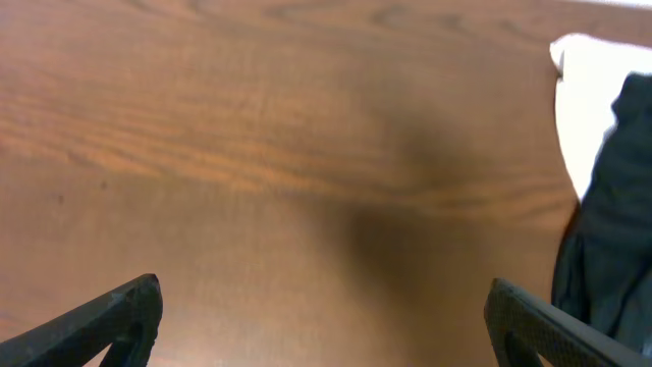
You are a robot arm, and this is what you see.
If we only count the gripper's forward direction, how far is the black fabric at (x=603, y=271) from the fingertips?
0.15 m
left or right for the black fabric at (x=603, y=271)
Right
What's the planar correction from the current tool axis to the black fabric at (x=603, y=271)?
Right 0.24 m, then down 0.12 m
